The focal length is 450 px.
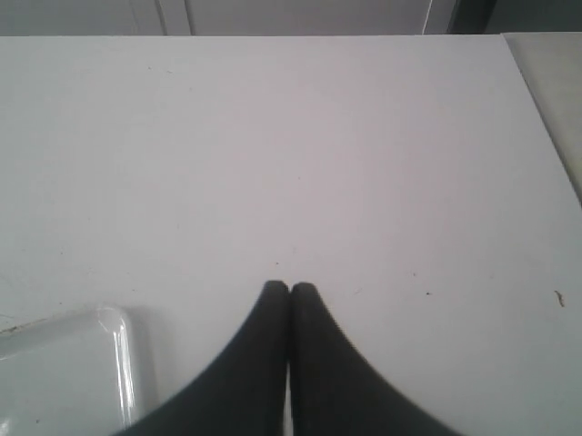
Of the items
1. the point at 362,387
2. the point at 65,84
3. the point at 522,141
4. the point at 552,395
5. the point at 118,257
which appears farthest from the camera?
the point at 65,84

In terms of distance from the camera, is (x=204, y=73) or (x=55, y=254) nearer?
(x=55, y=254)

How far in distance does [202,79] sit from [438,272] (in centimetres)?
35.1

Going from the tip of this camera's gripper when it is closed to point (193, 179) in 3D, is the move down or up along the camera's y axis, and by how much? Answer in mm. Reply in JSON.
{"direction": "up", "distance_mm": 52}

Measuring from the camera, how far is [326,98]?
0.52 meters

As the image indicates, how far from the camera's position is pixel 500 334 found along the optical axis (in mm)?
351

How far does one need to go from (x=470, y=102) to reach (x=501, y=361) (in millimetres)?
291

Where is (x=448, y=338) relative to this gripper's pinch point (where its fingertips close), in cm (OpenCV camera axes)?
(12.3, 7.6, 23.0)

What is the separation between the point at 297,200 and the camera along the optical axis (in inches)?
17.00

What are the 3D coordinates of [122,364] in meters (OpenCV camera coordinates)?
(-0.127, 0.125, 0.342)

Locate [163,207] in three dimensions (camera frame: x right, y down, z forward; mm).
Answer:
(-122, 8, 430)

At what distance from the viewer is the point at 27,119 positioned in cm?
50.8

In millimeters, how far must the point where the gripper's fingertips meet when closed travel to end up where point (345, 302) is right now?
259

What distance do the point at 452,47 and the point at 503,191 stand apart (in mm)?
229

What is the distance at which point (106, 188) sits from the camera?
1.465ft

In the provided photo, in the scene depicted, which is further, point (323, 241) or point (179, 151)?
point (179, 151)

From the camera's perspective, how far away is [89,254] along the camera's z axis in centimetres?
40.2

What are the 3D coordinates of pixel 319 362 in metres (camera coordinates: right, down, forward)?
(0.005, 0.029, 0.079)

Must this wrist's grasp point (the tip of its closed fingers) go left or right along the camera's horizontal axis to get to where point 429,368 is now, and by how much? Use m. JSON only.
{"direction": "right", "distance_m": 0.104}

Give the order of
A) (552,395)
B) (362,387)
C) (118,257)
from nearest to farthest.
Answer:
(362,387) → (552,395) → (118,257)

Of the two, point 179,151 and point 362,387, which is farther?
point 179,151

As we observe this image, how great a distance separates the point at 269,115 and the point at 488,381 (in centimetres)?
33.1

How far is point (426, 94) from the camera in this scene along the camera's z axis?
520 mm

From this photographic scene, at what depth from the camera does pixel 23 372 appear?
1.114 feet

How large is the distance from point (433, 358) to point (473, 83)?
0.34m

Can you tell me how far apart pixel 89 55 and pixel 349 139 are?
35.5 cm

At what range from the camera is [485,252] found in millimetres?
395
